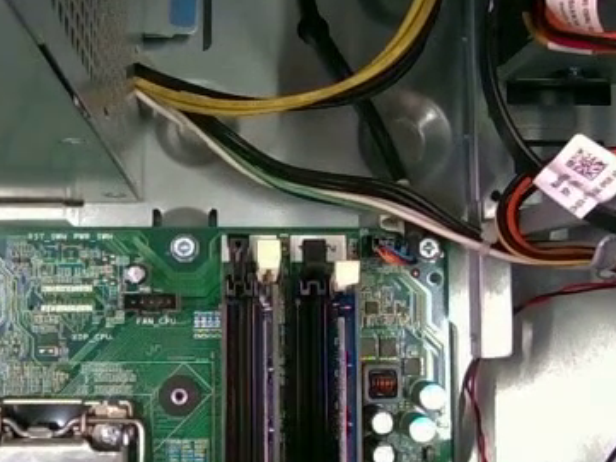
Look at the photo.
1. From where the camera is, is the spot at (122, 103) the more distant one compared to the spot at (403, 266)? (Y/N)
N
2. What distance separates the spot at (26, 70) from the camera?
About 9.1 cm
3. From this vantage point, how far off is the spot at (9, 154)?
About 14.0 cm
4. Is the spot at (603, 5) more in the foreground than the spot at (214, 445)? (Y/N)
Y
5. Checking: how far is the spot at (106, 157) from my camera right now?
About 14.4 cm
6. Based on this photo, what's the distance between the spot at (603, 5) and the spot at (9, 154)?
About 13.5 cm
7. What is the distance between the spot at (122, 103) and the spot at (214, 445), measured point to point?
About 10.0 cm
